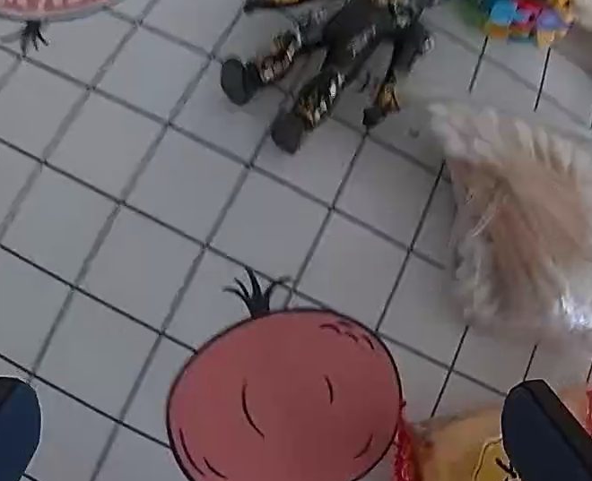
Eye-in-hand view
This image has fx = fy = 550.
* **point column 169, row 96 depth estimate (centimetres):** 18
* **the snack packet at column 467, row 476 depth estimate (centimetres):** 15
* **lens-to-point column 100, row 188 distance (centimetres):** 17
